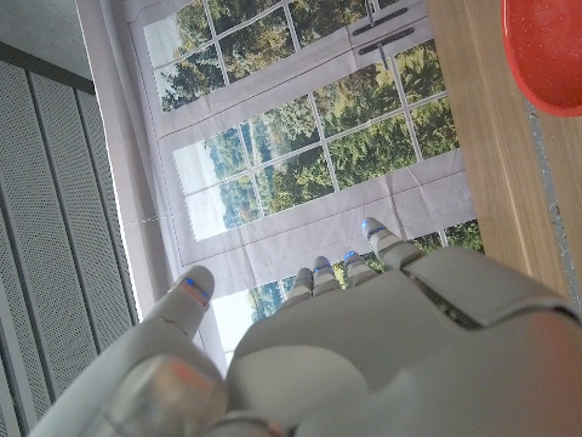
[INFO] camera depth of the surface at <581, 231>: 27 cm
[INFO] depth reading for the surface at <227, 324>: 71 cm
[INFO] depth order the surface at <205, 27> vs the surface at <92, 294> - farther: the surface at <92, 294>
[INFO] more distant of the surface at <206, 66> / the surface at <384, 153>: the surface at <206, 66>
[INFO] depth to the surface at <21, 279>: 111 cm
